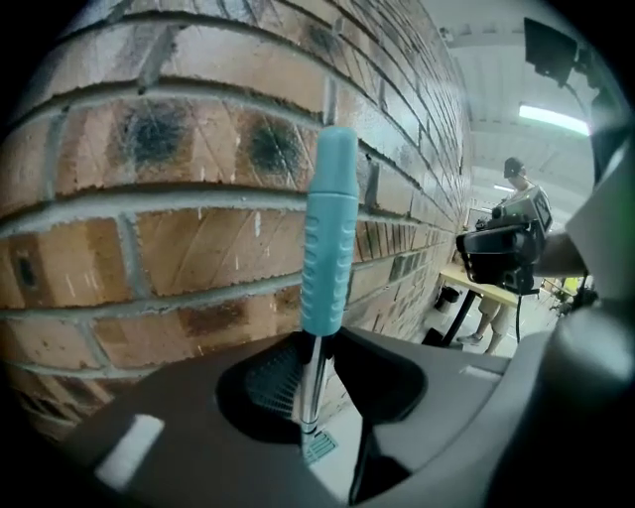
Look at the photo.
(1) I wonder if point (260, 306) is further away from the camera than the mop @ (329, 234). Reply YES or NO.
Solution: YES
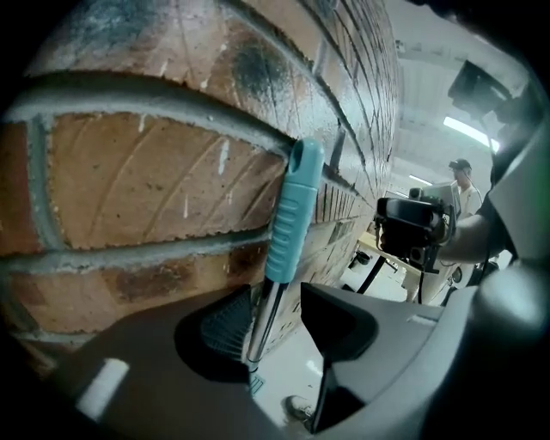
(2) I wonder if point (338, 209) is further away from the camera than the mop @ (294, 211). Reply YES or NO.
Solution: YES
